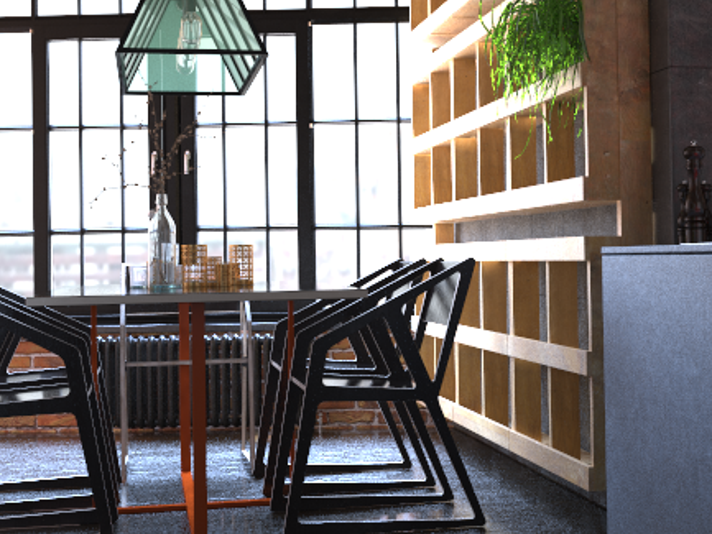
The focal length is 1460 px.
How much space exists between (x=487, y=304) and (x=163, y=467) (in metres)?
1.50

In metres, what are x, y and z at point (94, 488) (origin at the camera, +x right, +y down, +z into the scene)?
(-0.73, 0.63, 4.29)

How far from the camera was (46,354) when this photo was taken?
7.38 m

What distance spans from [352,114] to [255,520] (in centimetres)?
4032

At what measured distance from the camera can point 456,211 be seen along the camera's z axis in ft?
19.2

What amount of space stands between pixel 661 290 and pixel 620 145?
29.4 inches

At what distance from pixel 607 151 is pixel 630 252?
0.50m

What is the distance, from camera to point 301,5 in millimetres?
44549

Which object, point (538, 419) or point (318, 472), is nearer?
point (538, 419)

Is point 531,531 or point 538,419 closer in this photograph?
point 531,531

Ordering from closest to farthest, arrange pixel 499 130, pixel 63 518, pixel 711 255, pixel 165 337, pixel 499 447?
1. pixel 711 255
2. pixel 63 518
3. pixel 499 130
4. pixel 499 447
5. pixel 165 337

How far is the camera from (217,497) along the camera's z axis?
5195 mm

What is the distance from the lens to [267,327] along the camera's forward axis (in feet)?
23.2

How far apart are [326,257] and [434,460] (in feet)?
130

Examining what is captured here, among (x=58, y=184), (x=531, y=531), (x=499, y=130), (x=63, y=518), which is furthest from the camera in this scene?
(x=58, y=184)

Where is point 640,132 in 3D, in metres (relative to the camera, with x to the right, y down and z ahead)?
(0.82, -0.39, 4.13)

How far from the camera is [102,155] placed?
43.8m

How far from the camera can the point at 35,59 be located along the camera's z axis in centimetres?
746

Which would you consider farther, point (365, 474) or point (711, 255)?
point (365, 474)

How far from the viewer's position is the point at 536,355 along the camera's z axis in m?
4.65

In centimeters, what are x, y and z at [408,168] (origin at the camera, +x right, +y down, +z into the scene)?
(162, -302, 4471)

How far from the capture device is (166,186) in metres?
7.34

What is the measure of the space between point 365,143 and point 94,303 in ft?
134
